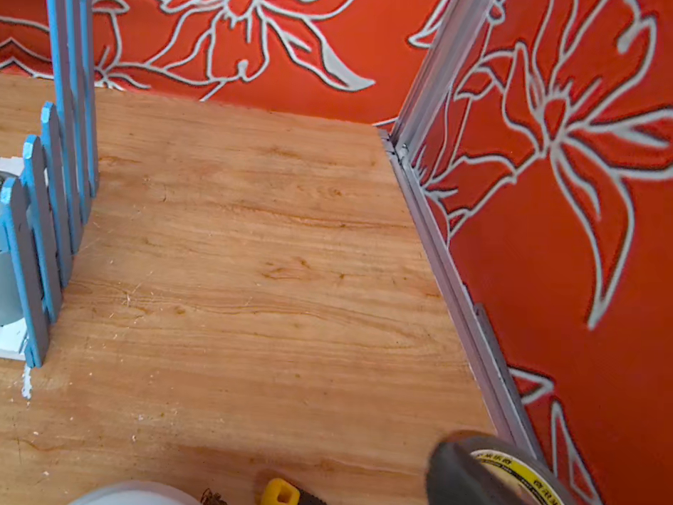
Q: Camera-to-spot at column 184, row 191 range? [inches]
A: around 20.1 inches
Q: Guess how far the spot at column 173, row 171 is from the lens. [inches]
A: around 20.7 inches
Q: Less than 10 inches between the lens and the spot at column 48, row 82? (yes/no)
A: no
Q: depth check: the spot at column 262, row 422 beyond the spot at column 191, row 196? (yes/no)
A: no
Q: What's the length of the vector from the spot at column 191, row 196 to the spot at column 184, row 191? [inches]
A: around 0.5 inches
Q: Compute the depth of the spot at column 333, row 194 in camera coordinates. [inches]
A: around 23.2 inches
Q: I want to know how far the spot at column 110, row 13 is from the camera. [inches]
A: around 21.8 inches
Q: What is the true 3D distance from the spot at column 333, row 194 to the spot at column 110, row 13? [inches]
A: around 14.4 inches
